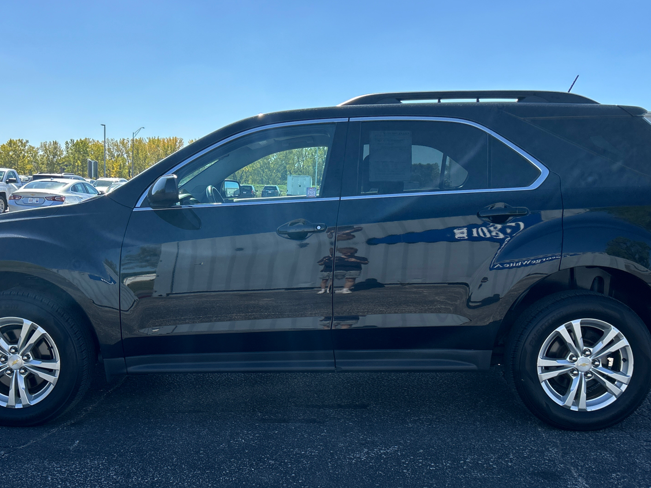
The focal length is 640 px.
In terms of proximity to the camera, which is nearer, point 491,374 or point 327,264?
point 327,264

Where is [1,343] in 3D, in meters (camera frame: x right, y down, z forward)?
(-1.89, 0.58, 3.64)

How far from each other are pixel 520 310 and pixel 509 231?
1.71ft

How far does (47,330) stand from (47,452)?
2.28ft

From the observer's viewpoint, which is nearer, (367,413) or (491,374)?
(367,413)

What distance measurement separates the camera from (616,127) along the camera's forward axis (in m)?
3.87

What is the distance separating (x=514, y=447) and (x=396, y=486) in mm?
869

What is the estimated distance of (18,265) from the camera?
3633mm

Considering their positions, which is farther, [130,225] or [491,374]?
[491,374]

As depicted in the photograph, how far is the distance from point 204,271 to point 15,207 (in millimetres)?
18385

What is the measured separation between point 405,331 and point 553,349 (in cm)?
87

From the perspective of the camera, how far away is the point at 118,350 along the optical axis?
12.0 feet

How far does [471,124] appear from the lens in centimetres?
383

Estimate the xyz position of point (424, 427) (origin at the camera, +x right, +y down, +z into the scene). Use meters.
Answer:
(0.59, 1.09, 3.76)

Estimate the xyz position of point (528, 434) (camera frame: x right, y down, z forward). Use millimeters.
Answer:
(1181, 1109, 3693)

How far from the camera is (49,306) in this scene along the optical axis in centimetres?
362

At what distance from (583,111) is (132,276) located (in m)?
2.83

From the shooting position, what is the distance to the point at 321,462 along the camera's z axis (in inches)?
127

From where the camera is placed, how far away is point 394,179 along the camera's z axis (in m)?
3.76

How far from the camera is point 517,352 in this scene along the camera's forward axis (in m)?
3.70

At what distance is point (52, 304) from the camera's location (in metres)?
3.64
